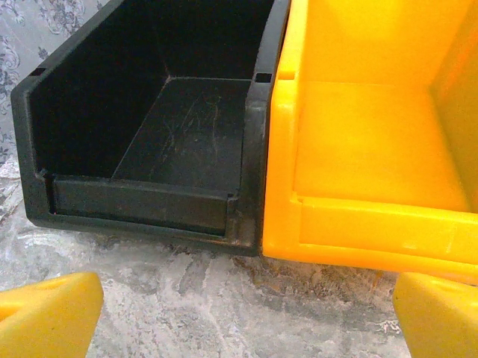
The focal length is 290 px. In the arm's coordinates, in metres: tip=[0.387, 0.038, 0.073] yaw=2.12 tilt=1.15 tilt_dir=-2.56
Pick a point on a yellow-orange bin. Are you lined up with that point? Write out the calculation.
Yellow-orange bin: at (372, 186)
Where the gripper would land if it went straight down: (254, 332)
Gap right in the image ≈ 0.073 m
Gap up in the image ≈ 0.079 m
Image right, in the arm's axes = (cos(yaw), sin(yaw)) = (cos(2.12), sin(2.12)) = (-0.522, 0.853)
Image up, in the arm's axes = (-sin(yaw), cos(yaw)) = (-0.853, -0.522)
Move = gap right × image right + gap up × image up = 0.073 × (-0.522, 0.853) + 0.079 × (-0.853, -0.522) = (-0.105, 0.021) m
New position = tip + move = (0.387, 0.038) + (-0.105, 0.021) = (0.282, 0.059) m
Distance to move = √((-0.105)² + 0.021²) = 0.107 m
Lined up (within 0.02 m)? 0.107 ≥ 0.02, so no
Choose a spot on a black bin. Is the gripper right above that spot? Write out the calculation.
Black bin: at (142, 119)
Where the gripper would land if it went straight down: (254, 332)
Gap right in the image ≈ -0.087 m
Gap up in the image ≈ 0.153 m
Image right, in the arm's axes = (cos(yaw), sin(yaw)) = (cos(2.12), sin(2.12)) = (-0.522, 0.853)
Image up, in the arm's axes = (-sin(yaw), cos(yaw)) = (-0.853, -0.522)
Move = gap right × image right + gap up × image up = -0.087 × (-0.522, 0.853) + 0.153 × (-0.853, -0.522) = (-0.085, -0.154) m
New position = tip + move = (0.387, 0.038) + (-0.085, -0.154) = (0.302, -0.116) m
Distance to move = √((-0.085)² + (-0.154)²) = 0.176 m
Lined up (within 0.02 m)? 0.176 ≥ 0.02, so no
